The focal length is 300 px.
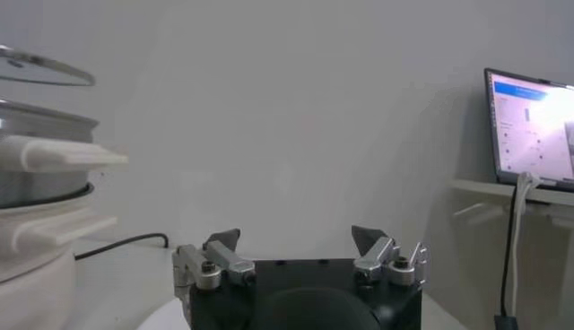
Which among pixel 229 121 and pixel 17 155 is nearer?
pixel 17 155

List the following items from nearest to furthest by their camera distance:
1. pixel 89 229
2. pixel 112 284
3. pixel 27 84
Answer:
1. pixel 89 229
2. pixel 112 284
3. pixel 27 84

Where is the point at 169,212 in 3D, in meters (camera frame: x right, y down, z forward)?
(-0.237, 0.083, 0.583)

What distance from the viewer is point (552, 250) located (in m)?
0.553

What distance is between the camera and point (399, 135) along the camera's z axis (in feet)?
2.231

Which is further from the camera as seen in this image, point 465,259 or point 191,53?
point 465,259

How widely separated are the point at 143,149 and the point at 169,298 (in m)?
0.300

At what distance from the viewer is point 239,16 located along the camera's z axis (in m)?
0.591

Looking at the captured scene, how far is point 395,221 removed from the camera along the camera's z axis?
686 mm

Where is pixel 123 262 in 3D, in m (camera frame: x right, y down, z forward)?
(-0.274, 0.152, 0.484)

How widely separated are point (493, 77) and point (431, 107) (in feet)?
0.534

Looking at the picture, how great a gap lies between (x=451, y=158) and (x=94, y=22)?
81.2cm

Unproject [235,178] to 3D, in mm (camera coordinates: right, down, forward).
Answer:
(-110, 16, 606)

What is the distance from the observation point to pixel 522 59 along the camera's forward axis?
29.32 inches

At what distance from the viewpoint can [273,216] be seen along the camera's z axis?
0.624 meters

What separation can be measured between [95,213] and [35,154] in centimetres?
8.9

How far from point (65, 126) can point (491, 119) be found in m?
0.766

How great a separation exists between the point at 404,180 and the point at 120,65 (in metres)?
0.644

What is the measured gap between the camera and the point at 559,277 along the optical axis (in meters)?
0.544

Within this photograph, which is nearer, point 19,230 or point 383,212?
point 19,230

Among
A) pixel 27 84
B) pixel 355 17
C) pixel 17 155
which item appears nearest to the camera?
pixel 17 155

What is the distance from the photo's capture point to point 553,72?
2.521ft
